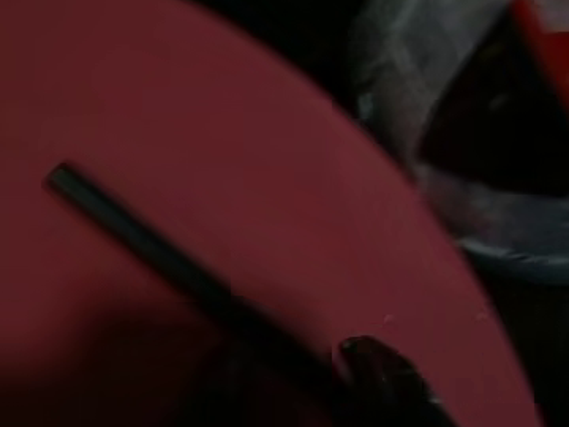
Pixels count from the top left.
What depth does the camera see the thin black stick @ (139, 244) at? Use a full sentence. In this image, the depth of the thin black stick @ (139, 244) is roughly 106 millimetres.
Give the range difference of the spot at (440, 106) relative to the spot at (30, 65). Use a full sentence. In this image, the spot at (440, 106) is behind the spot at (30, 65) by roughly 55 millimetres.
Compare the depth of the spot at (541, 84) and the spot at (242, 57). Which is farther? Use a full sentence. Comparing how far the spot at (541, 84) and the spot at (242, 57) are from the camera, the farther is the spot at (541, 84).
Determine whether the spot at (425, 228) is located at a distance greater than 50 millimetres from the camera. Yes.
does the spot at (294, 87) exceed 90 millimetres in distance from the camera Yes.
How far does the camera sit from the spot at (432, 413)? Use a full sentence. From the viewpoint of this photo, the spot at (432, 413) is 83 millimetres away.
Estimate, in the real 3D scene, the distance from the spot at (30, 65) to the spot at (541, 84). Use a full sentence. The spot at (30, 65) and the spot at (541, 84) sit about 100 millimetres from each other.
